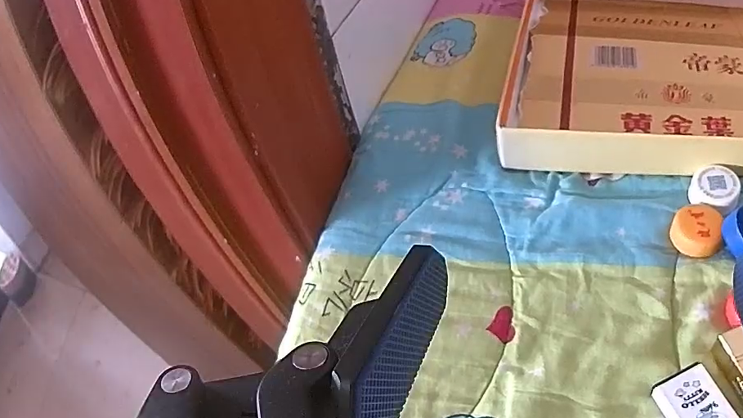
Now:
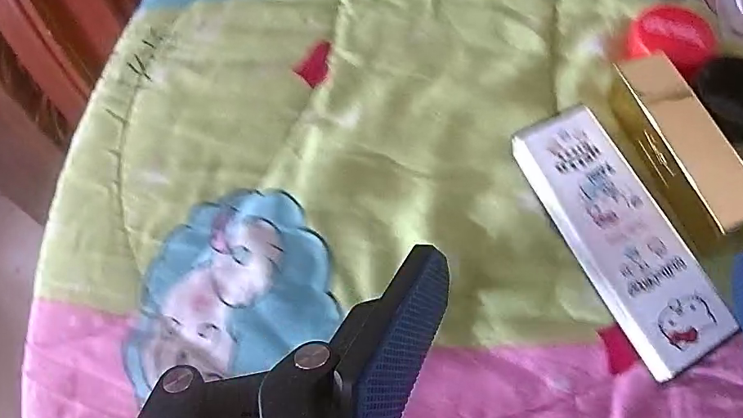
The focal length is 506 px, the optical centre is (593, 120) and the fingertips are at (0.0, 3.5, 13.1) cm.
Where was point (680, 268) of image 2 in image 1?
out of view
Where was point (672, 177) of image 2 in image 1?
out of view
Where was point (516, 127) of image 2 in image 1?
[653, 377]
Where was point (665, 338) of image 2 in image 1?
out of view
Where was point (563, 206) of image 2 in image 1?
out of view
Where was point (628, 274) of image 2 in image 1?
out of view
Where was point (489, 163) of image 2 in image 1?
[635, 400]
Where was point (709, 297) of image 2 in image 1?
out of view
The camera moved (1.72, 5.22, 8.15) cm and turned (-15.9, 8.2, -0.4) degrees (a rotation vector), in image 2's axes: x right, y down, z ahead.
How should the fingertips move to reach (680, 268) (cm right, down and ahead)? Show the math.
Same point in image 1: out of view, so can't triangulate
Depth ~ 12.6 cm
Right of the camera = (x - centre x) * depth / focal length = (680 - 593) * 12.6 / 506 = 2.2 cm
Down from the camera = (y - centre y) * depth / focal length = (268 - 120) * 12.6 / 506 = 3.7 cm
Offset = (right, down, depth) - fingertips = (2.2, 3.7, 12.6) - (0.0, 3.5, 13.1) = (2.2, 0.2, -0.5) cm
Between the fingers? maybe
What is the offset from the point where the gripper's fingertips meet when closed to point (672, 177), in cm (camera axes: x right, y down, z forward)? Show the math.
Same point in image 1: out of view, so can't triangulate
Depth ~ 14.0 cm
Right of the camera = (x - centre x) * depth / focal length = (672 - 593) * 14.0 / 506 = 2.2 cm
Down from the camera = (y - centre y) * depth / focal length = (177 - 120) * 14.0 / 506 = 1.6 cm
Offset = (right, down, depth) - fingertips = (2.2, 1.6, 14.0) - (0.0, 3.5, 13.1) = (2.2, -1.9, 0.9) cm
Between the fingers? maybe
